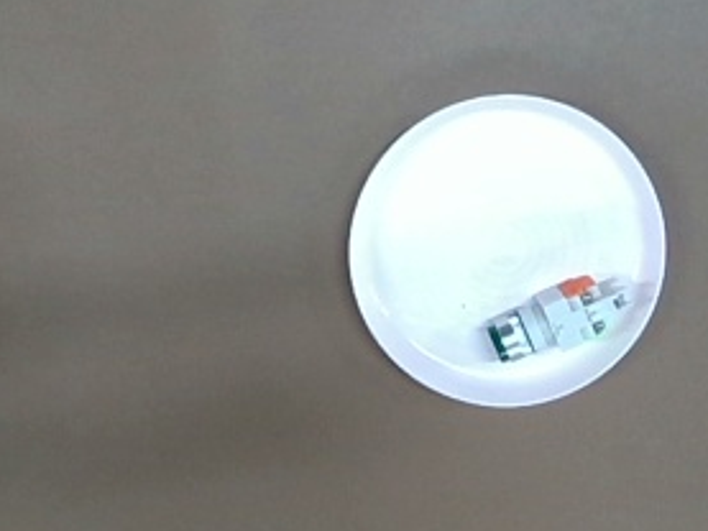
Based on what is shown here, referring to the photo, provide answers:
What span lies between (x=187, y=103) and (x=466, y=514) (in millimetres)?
306

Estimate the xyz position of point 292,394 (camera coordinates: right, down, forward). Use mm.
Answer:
(-38, 79, 615)

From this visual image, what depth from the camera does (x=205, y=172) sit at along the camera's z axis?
596 millimetres

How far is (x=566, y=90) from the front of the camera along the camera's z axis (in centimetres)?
57.9

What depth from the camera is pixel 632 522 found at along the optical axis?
617 millimetres

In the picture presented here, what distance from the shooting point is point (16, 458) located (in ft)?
2.061

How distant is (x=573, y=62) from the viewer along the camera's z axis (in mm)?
576

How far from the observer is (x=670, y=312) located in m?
0.596

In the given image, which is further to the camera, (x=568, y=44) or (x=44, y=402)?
(x=44, y=402)

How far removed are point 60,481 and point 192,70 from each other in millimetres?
272

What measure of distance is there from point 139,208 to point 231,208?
0.184ft

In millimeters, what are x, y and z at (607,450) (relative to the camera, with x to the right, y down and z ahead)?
(156, 114, 611)

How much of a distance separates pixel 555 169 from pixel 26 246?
0.323 metres

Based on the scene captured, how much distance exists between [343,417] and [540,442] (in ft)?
0.401

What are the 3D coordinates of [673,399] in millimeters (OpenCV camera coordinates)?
(195, 82, 604)

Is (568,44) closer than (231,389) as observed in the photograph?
Yes

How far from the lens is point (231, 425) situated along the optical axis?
0.619m

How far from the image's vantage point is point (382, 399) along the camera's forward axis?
2.010 ft

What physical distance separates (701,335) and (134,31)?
386 mm

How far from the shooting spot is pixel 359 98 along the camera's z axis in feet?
1.920
